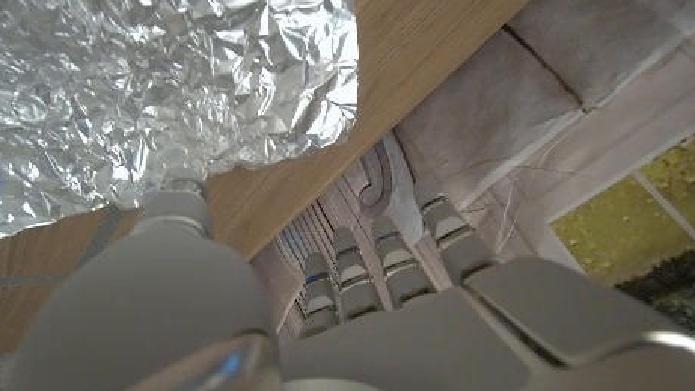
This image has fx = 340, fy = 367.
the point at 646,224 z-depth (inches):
12.1
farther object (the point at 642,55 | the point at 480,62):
point at 480,62
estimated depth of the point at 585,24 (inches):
13.9
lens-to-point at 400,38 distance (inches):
13.0
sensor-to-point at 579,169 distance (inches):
13.4
